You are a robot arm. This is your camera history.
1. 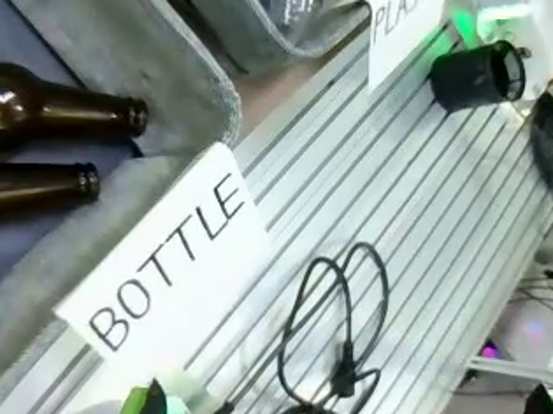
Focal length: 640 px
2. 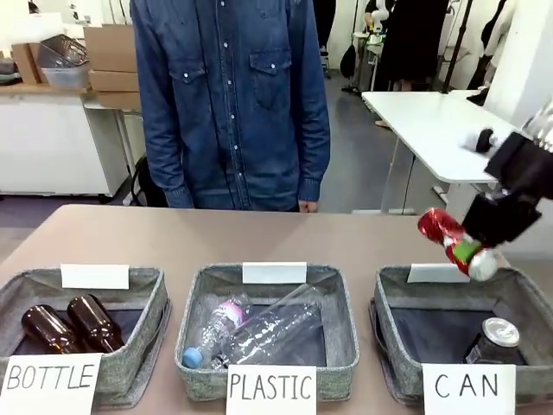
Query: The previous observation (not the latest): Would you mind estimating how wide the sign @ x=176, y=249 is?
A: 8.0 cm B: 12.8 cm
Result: B
